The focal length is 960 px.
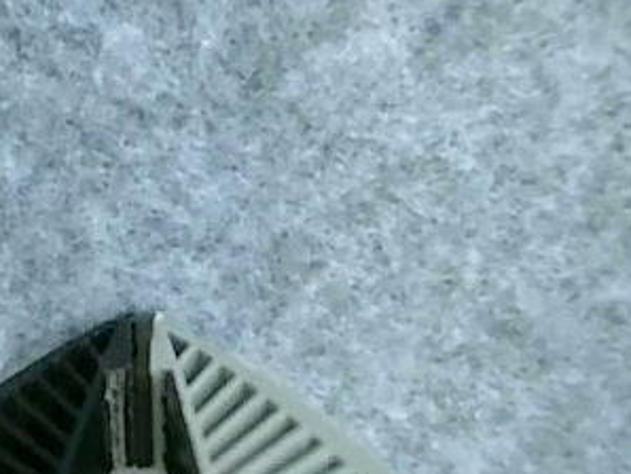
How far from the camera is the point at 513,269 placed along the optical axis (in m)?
0.117

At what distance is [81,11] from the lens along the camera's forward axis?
9.9 centimetres

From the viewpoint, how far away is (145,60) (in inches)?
4.01

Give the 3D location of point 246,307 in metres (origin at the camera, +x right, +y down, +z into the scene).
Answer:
(-0.008, 0.008, 0.113)

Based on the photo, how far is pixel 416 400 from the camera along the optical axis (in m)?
0.120

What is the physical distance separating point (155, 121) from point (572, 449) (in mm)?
66

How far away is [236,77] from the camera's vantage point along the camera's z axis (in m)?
0.104

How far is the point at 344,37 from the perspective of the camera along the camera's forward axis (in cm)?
10.5

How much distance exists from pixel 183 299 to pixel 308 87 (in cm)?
2.8

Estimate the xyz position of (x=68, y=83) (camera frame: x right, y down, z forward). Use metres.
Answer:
(-0.027, -0.017, 0.101)

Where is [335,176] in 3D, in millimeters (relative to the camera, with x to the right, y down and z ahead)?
(2, -7, 110)

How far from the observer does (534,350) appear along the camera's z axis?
0.121 metres

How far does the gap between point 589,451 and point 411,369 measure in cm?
2.5

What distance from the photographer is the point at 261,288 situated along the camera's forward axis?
4.43 inches

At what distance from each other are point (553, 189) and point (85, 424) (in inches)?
2.31

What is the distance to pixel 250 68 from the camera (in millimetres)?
104

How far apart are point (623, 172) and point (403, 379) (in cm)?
3.5
